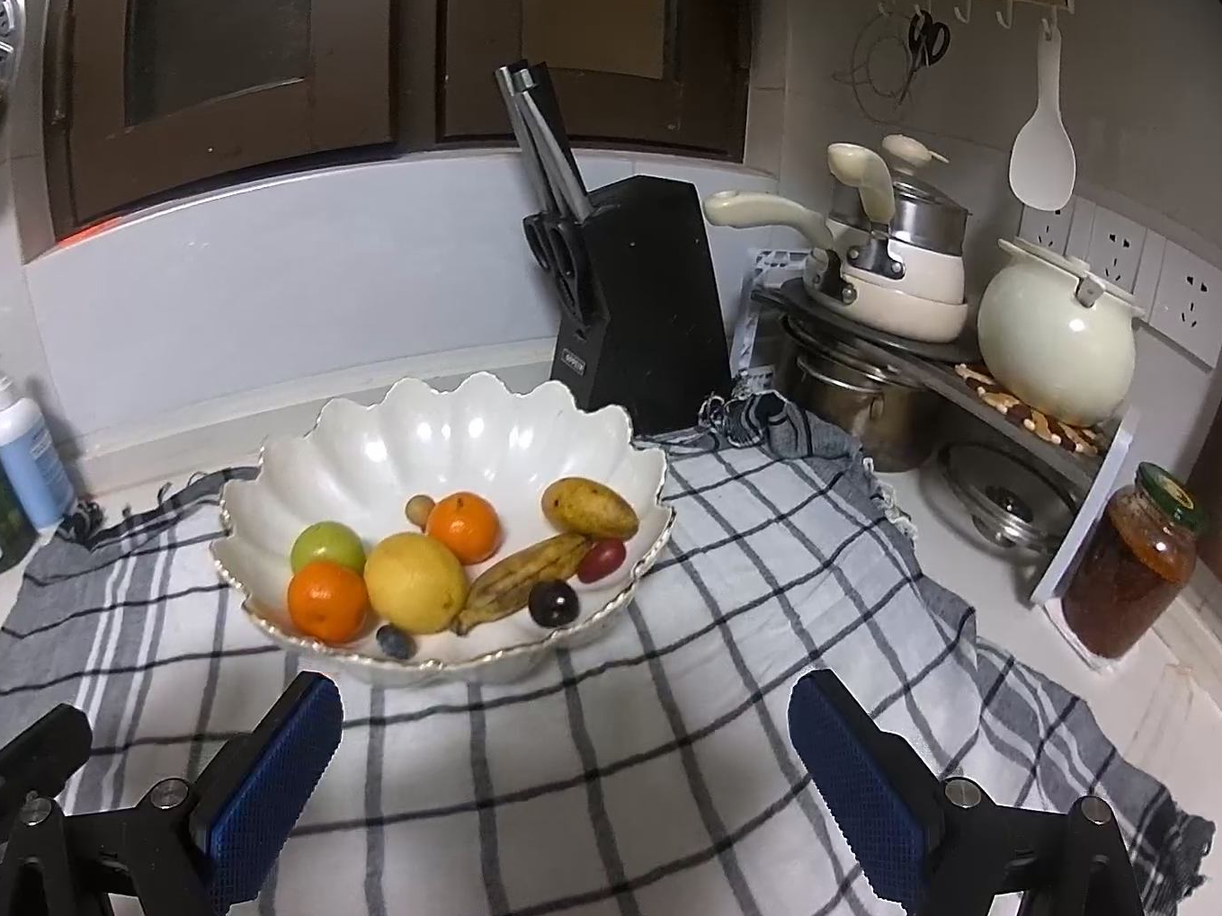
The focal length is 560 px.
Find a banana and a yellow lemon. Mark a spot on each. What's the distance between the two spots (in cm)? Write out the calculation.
Banana: pixel (525, 580), depth: about 31.3 cm
Yellow lemon: pixel (414, 582), depth: about 28.2 cm
Offset across the image: about 5.6 cm
Depth offset = 31.3 - 28.2 = 3.1 cm
Total distance = sqrt(offset across the image^2 + depth offset^2) = sqrt(5.6^2 + 3.1^2) = 6.4 cm
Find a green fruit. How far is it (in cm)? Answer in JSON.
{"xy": [327, 546], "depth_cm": 30.3}
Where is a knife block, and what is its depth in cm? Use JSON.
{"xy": [637, 301], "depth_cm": 41.6}
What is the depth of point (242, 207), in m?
0.355
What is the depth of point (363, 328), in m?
0.467
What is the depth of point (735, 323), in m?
0.542
